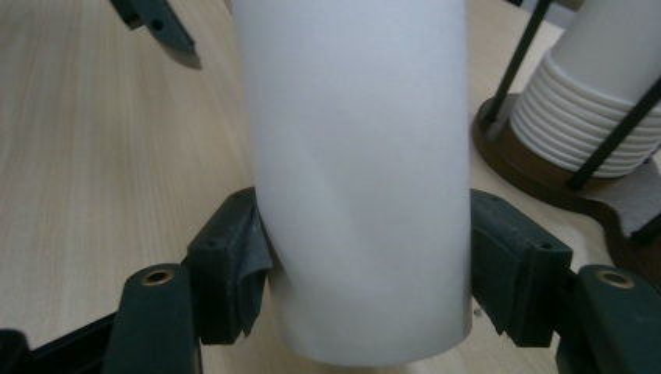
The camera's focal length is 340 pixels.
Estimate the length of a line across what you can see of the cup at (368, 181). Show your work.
Actual size ≈ 4.5 cm
Endpoints: (254, 184), (467, 179)
Size in pixels = √((467 − 254)² + (184 − 179)²) = 213 px
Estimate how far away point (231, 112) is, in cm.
21.7
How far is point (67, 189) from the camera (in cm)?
16.3
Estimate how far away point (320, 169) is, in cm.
6.2
